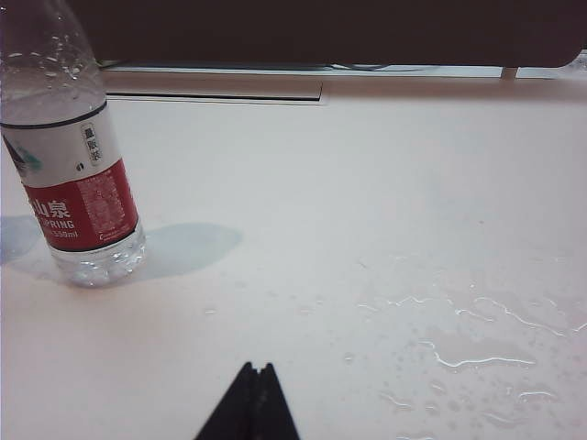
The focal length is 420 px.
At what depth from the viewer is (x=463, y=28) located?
69.4cm

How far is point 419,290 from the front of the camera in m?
0.309

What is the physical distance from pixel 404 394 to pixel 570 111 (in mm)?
570

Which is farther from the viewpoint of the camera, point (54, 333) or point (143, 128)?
point (143, 128)

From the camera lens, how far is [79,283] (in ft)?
1.015

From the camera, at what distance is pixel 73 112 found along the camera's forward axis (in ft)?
0.808

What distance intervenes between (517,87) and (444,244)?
0.496 meters

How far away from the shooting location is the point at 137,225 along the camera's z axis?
0.315 metres

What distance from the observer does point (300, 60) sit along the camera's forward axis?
0.736 m

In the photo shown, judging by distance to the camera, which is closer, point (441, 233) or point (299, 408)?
point (299, 408)

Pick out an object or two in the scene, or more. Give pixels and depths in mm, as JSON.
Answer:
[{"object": "bottle", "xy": [78, 183], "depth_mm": 265}]

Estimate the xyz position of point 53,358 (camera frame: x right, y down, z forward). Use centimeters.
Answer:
(-15.3, 8.7, 26.1)

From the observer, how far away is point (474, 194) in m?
0.422

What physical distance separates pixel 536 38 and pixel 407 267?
0.591 meters

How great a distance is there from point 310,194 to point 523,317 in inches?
8.54

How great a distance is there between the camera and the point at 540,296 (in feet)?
0.999

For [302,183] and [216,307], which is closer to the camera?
[216,307]

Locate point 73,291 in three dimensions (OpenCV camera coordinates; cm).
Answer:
(-16.6, 5.4, 30.9)
